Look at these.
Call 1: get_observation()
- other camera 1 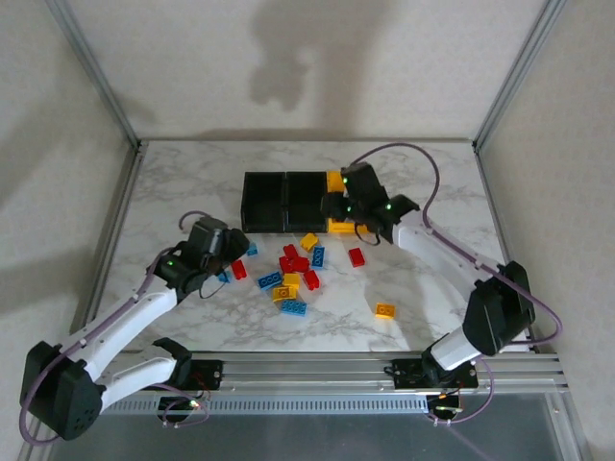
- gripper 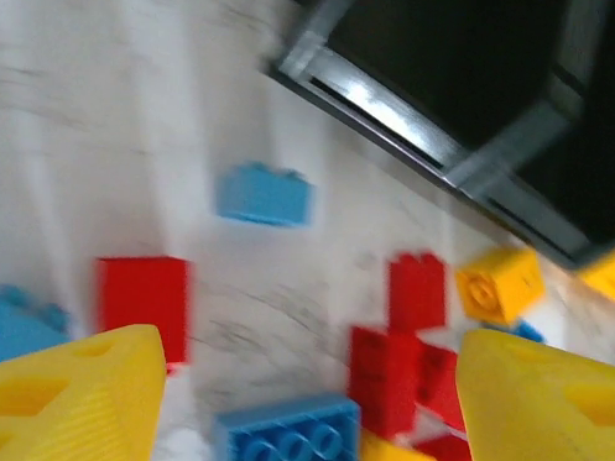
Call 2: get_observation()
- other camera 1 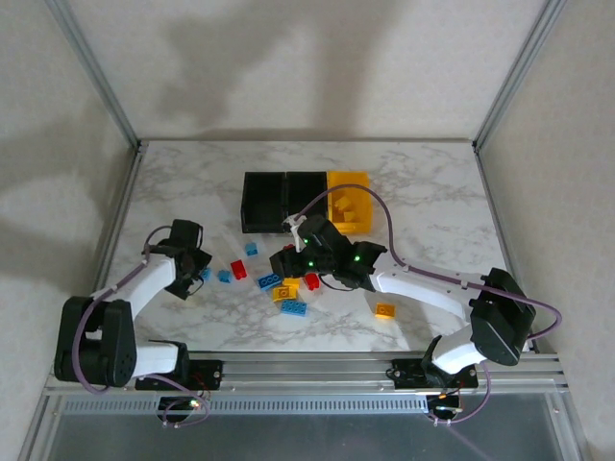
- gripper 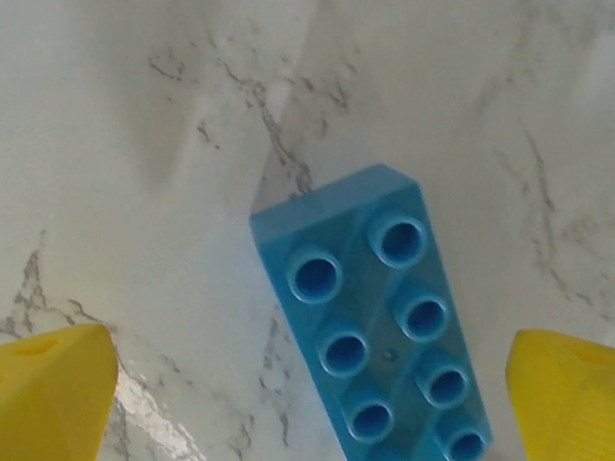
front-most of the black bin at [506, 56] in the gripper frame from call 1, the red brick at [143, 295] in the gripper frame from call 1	the red brick
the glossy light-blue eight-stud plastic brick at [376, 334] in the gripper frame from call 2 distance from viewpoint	3.6 inches
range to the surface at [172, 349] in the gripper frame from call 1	7.0 inches
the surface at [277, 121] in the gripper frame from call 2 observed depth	3.8 inches
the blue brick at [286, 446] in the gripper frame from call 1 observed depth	8.4 inches
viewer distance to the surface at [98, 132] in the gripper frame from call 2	3.6 inches
